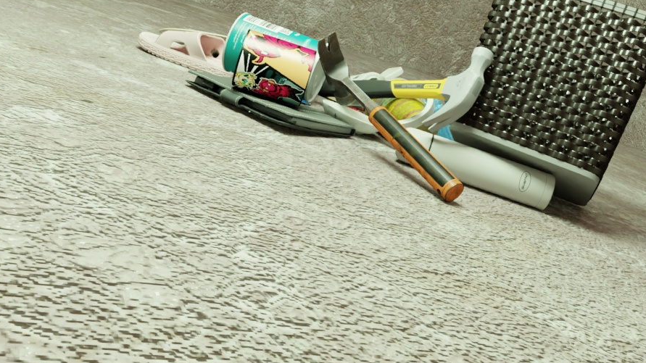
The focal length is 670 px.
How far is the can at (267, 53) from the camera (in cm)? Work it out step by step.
Edge pixels: (225, 42), (325, 80)
Real span across the line of sight ≈ 16.9 cm
Span in pixels = √((325 − 225)² + (80 − 42)²) = 107 px
Depth = focal length × real span / span in pixels = 670 × 16.9 / 107 = 105.8 cm
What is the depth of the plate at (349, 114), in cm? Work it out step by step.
Edge pixels: (322, 98), (375, 133)
Real span across the line of sight ≈ 10.1 cm
Span in pixels = √((375 − 322)² + (133 − 98)²) = 64 px
Depth = focal length × real span / span in pixels = 670 × 10.1 / 64 = 105.7 cm
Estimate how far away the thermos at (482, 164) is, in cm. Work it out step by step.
Edge pixels: (408, 130), (555, 180)
Real span across the line of sight ≈ 21.9 cm
Span in pixels = √((555 − 408)² + (180 − 130)²) = 155 px
Depth = focal length × real span / span in pixels = 670 × 21.9 / 155 = 94.7 cm
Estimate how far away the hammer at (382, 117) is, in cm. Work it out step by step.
Edge pixels: (317, 43), (451, 202)
Real span across the line of sight ≈ 27.7 cm
Span in pixels = √((451 − 317)² + (202 − 43)²) = 208 px
Depth = focal length × real span / span in pixels = 670 × 27.7 / 208 = 89.2 cm
